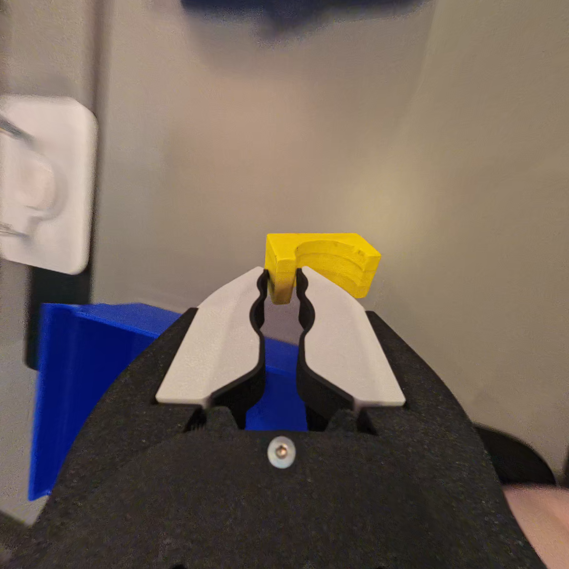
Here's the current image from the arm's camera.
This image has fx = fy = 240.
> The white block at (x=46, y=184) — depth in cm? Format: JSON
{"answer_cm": 32}
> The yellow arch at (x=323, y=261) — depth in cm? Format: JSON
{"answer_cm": 15}
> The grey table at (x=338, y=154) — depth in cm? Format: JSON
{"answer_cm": 25}
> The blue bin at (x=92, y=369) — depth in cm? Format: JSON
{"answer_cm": 28}
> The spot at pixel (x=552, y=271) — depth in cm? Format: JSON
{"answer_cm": 22}
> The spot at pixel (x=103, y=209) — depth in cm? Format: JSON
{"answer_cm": 32}
